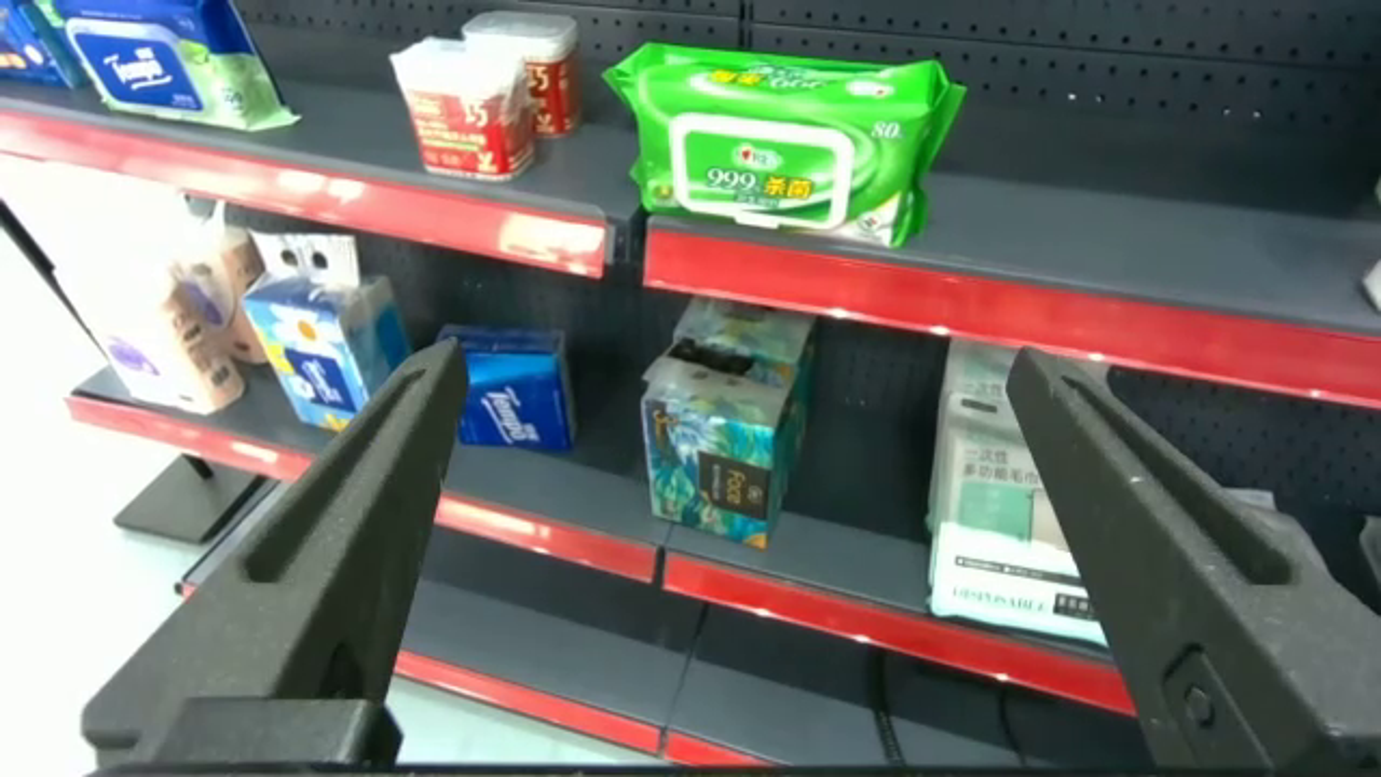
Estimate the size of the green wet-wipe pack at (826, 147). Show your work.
True size ≈ 18.1 cm
Edges: (639, 135), (934, 155)
Size in pixels = √((934 − 639)² + (155 − 135)²) = 296 px
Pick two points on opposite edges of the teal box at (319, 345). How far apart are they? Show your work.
True size ≈ 14.4 cm
Edges: (274, 367), (395, 309)
Size in pixels = √((395 − 274)² + (367 − 309)²) = 134 px
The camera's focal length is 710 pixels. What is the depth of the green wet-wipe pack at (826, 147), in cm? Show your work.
Depth = focal length × true size / size in pixels = 710 × 18.1 / 296 = 43.4 cm
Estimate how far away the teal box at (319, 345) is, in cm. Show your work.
Depth = focal length × true size / size in pixels = 710 × 14.4 / 134 = 76.3 cm
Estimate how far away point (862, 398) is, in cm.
90.2
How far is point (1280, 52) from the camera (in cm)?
56.2
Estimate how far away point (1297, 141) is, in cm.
58.3
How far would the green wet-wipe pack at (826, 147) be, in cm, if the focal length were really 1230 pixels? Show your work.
Depth = focal length × true size / size in pixels = 1230 × 18.1 / 296 = 75.2 cm
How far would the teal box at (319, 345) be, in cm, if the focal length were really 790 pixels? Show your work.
Depth = focal length × true size / size in pixels = 790 × 14.4 / 134 = 84.9 cm
